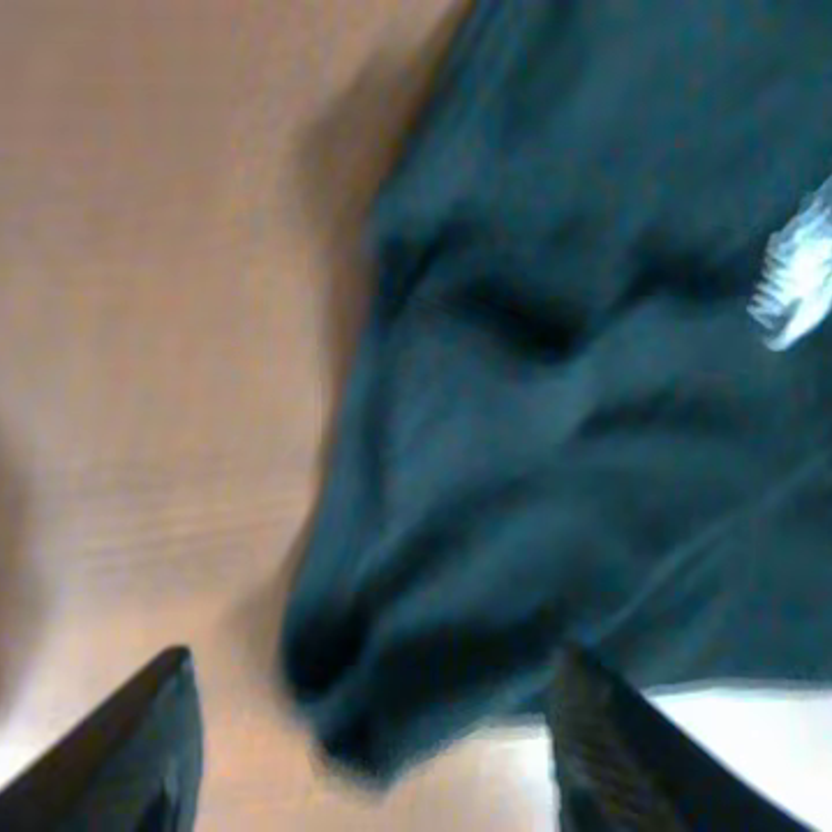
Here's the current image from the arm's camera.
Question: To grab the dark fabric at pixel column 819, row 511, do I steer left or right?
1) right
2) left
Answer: 1) right

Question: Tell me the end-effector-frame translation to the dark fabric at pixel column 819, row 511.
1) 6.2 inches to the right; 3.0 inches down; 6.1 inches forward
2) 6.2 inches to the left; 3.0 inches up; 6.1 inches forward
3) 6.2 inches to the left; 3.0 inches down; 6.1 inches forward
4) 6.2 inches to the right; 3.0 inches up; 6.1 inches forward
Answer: 1) 6.2 inches to the right; 3.0 inches down; 6.1 inches forward

